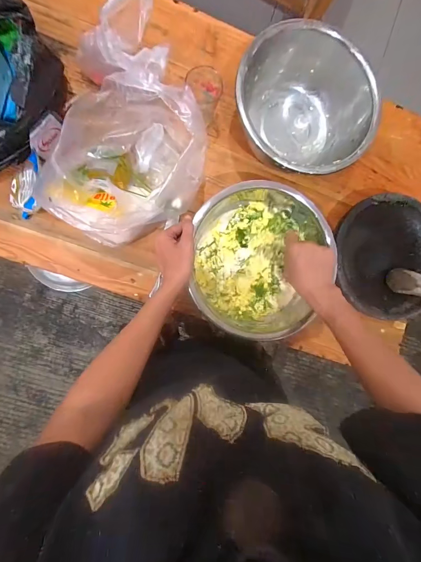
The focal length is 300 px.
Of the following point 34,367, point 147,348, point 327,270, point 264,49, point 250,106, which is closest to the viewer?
point 147,348

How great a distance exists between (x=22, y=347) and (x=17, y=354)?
35 mm

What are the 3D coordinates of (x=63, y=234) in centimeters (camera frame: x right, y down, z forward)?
(-27.4, -8.7, 55.4)

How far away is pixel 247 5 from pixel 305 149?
50.19 inches

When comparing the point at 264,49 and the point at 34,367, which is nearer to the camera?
the point at 264,49

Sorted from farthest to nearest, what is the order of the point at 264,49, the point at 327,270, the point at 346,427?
the point at 264,49
the point at 327,270
the point at 346,427

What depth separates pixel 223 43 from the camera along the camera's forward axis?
0.611 meters

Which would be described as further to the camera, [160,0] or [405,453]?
[160,0]

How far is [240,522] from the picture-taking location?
349 mm

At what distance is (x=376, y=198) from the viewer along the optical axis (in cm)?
60.1

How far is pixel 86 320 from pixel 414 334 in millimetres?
1672

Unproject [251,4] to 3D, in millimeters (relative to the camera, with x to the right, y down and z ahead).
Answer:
(195, -1304, 1399)

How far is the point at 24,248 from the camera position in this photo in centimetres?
54.6

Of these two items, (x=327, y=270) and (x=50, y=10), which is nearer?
(x=327, y=270)

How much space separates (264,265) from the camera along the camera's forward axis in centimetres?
59.4

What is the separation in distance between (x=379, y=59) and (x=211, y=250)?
1.667 m

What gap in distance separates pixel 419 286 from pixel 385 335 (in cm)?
14.6

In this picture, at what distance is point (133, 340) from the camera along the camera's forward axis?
0.385 meters

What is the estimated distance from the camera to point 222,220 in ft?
1.897

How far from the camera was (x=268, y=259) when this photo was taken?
59.3cm

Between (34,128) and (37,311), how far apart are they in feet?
3.173

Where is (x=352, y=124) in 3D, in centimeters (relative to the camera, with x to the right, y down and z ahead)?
(27.4, -30.0, 57.1)

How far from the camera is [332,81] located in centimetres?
54.9
